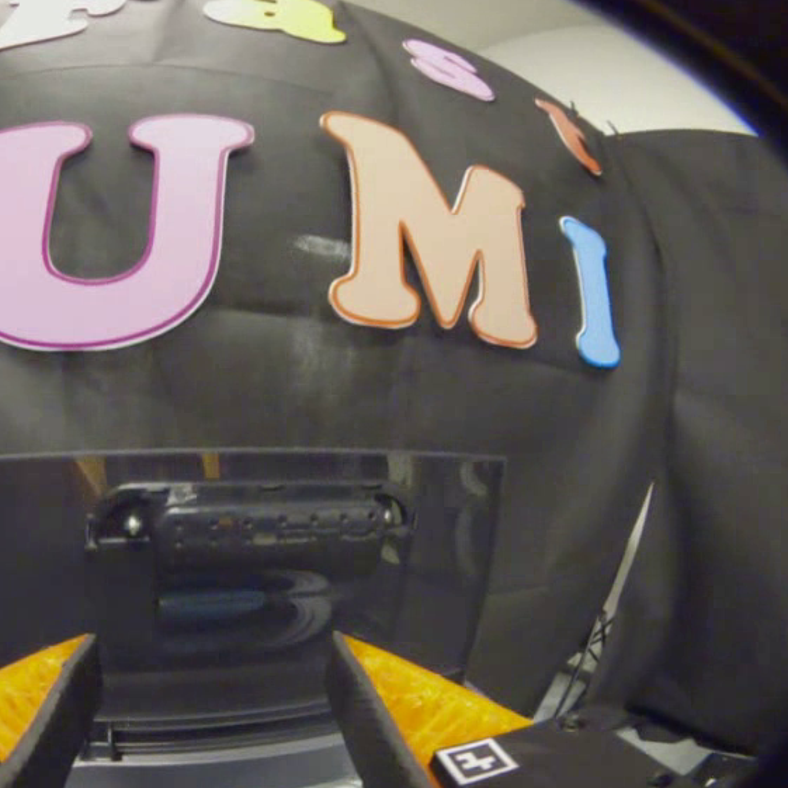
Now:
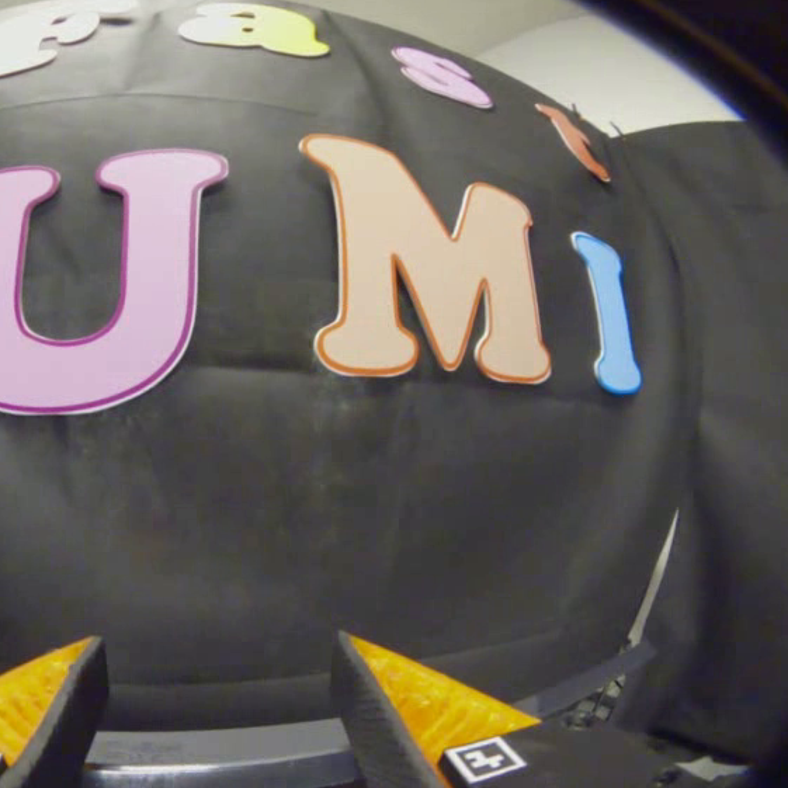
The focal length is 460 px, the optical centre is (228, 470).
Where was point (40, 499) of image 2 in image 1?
[56, 433]
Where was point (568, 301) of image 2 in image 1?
[555, 277]
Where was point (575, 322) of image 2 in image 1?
[560, 297]
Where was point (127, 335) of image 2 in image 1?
[153, 276]
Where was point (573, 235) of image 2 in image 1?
[562, 219]
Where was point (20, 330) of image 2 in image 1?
[46, 270]
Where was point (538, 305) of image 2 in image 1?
[527, 278]
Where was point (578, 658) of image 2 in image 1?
[560, 619]
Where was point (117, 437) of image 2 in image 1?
[137, 372]
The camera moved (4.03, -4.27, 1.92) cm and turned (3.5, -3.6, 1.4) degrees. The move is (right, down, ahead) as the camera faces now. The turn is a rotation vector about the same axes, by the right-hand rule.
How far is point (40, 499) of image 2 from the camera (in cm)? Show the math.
Match in image 1: (56, 433)
Lens distortion: too large to triangulate
Depth by eye ≈ 41.0 cm
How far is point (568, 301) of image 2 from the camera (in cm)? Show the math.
Match in image 1: (555, 277)
Lens distortion: too large to triangulate
Depth by eye ≈ 46.5 cm
